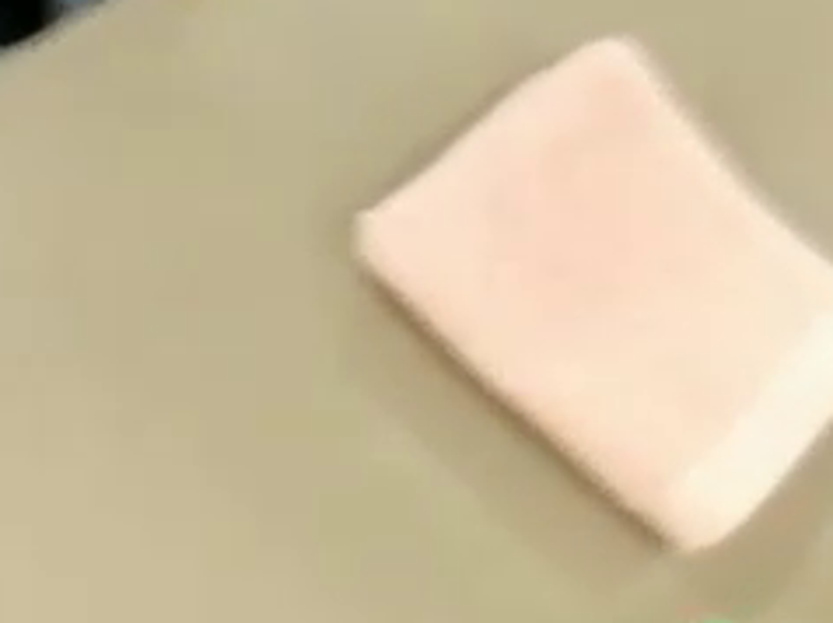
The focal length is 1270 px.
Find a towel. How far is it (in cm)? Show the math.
Location: (586, 253)
Edge pixels: (475, 126), (787, 472)
Apparent span = sqrt((787 - 475)^2 + (472 - 126)^2) = 466 px
Physical span ≈ 24.9 cm
Depth = focal length * physical span / apparent span = 1270 * 24.9 / 466 = 67.9 cm
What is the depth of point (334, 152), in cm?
72.9
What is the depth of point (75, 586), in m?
0.607
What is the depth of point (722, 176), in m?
0.695
